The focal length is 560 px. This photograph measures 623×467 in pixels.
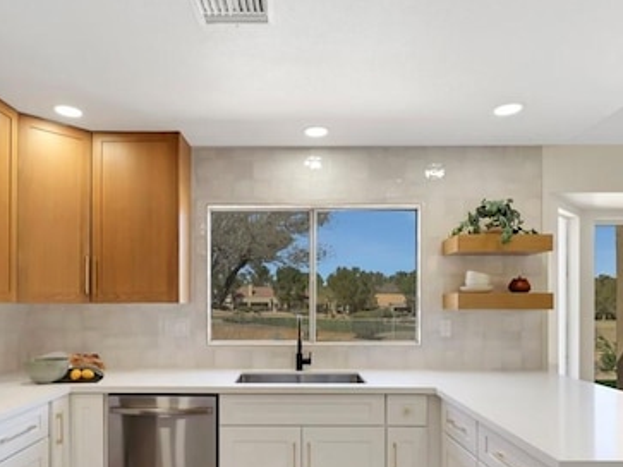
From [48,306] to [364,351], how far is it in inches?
82.6

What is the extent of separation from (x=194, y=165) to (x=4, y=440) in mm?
2072

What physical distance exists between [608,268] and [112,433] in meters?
3.68

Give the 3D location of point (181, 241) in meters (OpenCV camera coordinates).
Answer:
(-0.80, 0.05, 3.35)

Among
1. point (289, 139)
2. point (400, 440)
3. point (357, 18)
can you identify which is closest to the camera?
point (357, 18)

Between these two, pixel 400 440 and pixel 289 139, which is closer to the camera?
pixel 400 440

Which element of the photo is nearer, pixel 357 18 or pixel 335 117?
pixel 357 18

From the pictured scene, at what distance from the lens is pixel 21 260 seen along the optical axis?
294 centimetres

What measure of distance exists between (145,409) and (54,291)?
88 centimetres

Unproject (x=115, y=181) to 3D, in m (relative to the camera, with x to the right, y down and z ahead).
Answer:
(-1.18, -0.31, 3.30)

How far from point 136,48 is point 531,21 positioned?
146 cm

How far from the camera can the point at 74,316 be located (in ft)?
11.6

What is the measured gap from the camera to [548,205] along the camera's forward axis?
12.5 feet

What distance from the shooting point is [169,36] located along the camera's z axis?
2.11 metres

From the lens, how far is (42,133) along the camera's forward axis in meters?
3.10

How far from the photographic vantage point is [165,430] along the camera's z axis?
9.39 ft

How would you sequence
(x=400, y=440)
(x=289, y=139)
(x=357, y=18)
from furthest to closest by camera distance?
(x=289, y=139)
(x=400, y=440)
(x=357, y=18)

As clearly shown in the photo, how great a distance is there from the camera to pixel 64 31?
2068 mm

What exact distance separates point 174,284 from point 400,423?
1.51 meters

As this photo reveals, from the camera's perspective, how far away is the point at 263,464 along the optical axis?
291cm

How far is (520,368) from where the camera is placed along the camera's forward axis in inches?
146

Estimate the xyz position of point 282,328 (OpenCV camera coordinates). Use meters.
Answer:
(-0.20, 0.64, 3.72)

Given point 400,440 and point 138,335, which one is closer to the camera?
point 400,440
